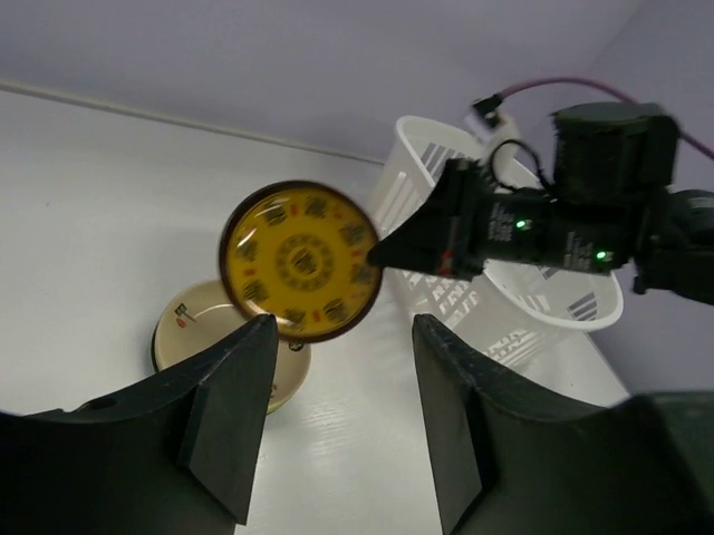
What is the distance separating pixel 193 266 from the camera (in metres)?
0.490

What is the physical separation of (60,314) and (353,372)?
0.961 ft

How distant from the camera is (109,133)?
0.567 metres

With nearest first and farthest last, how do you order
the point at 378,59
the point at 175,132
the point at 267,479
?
the point at 267,479, the point at 175,132, the point at 378,59

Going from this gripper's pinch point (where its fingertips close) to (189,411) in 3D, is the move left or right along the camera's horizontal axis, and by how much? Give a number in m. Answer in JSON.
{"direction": "left", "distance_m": 0.024}

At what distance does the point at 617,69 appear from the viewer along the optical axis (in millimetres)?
824

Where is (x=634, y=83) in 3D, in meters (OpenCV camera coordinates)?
(0.508, -0.354, 0.800)

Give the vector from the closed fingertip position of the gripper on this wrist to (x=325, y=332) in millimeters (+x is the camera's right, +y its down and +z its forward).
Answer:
(-25, 35, 232)

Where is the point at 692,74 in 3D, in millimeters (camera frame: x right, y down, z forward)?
(557, -335, 724)

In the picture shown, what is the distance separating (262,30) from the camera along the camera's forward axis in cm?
62.3

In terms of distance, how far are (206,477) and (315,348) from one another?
413 mm

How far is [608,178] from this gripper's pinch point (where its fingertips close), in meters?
0.226

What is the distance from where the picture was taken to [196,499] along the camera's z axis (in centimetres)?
8.0

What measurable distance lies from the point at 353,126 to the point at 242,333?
0.757 metres

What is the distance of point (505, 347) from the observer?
50.3 centimetres

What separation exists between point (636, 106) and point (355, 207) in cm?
22.7

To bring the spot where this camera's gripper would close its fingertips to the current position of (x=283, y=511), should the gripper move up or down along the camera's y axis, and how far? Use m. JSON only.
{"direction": "down", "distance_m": 0.185}

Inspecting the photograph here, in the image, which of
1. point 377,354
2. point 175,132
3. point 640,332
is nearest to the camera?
point 377,354

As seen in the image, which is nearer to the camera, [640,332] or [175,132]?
[175,132]

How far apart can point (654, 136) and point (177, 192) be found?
19.87 inches

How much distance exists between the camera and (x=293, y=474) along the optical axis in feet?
1.285

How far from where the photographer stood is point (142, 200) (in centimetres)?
51.9

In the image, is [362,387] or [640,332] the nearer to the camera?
[362,387]

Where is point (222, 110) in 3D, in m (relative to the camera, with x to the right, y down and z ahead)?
(-0.223, -0.264, 0.703)

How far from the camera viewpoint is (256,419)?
4.86 inches

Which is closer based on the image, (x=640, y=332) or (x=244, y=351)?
(x=244, y=351)

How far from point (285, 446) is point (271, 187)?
0.237 metres
